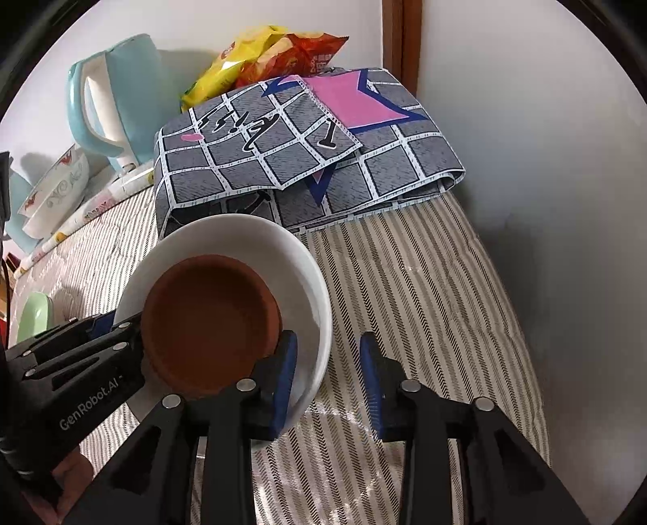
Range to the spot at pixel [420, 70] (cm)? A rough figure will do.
30 centimetres
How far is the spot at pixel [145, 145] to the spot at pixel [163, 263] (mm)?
240 millimetres
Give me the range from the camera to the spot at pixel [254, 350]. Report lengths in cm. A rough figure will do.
12 centimetres
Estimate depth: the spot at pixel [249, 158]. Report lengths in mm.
180 millimetres
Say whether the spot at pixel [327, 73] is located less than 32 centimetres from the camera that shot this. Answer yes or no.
Yes
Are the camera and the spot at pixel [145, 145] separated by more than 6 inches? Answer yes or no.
Yes
